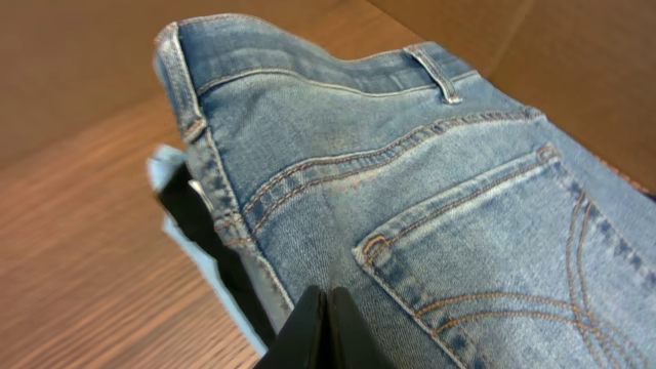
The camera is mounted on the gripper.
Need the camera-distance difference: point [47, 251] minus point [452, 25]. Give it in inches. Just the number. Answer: -2.7
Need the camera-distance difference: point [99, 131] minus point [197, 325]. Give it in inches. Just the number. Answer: 2.7
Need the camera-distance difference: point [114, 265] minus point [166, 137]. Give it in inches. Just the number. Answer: -1.9
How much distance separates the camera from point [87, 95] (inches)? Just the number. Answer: 9.1
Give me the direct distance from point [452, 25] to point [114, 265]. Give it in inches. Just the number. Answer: 11.9
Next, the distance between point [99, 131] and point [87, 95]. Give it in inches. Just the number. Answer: 1.1
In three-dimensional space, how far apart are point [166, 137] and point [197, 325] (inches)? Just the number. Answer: 5.4
